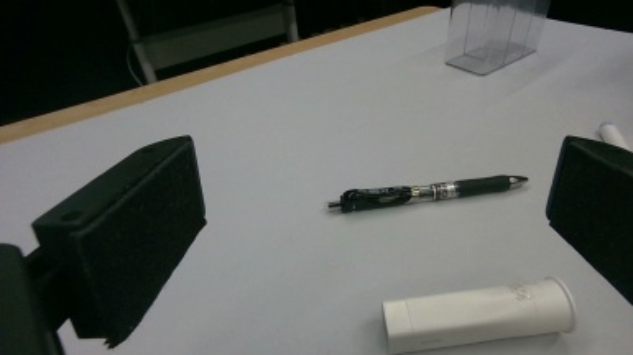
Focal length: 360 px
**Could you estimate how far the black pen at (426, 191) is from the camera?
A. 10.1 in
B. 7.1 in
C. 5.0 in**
A. 10.1 in

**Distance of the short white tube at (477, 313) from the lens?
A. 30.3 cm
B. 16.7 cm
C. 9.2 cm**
B. 16.7 cm

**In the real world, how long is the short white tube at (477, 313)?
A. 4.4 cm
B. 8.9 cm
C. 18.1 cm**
B. 8.9 cm

